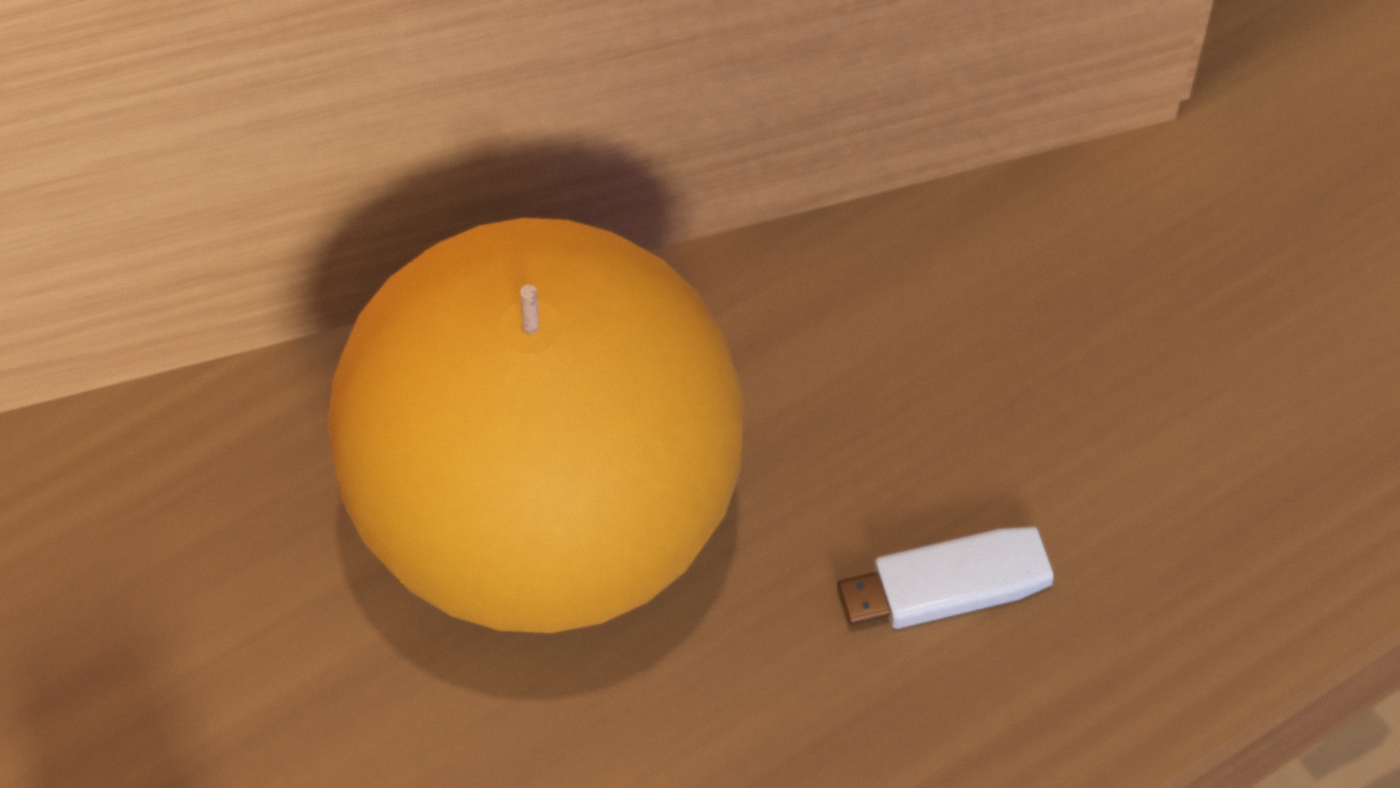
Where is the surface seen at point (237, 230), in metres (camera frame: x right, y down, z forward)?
(-0.076, -0.027, 0.533)

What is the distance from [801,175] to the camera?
22.44 inches

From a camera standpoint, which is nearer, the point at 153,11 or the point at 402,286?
the point at 153,11

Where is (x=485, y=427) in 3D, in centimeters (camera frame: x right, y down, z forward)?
(-3.2, 0.5, 49.1)

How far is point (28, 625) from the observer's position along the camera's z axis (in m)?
0.538

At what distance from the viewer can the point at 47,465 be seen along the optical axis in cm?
55.3

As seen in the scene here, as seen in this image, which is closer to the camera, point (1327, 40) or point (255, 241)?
point (255, 241)

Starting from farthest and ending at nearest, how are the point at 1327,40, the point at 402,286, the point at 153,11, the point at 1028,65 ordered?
the point at 1327,40 > the point at 1028,65 > the point at 402,286 > the point at 153,11

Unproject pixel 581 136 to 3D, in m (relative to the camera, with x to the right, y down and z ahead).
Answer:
(-0.020, -0.043, 0.539)

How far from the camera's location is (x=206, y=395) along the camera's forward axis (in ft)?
1.838

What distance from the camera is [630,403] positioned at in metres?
0.495

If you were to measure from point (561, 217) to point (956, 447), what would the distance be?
7.9 cm

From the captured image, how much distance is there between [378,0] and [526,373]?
0.061 meters

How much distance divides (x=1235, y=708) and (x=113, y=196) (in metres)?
0.200

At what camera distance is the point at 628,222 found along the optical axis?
566 mm

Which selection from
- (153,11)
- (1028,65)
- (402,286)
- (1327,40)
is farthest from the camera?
(1327,40)

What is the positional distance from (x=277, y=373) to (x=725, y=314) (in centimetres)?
7.9

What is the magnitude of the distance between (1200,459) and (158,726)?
181mm

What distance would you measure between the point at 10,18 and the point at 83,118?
29 millimetres

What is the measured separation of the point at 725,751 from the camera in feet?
1.733

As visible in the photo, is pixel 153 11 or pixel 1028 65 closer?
pixel 153 11

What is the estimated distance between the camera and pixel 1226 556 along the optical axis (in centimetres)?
54.7

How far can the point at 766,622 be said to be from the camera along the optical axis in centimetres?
54.0
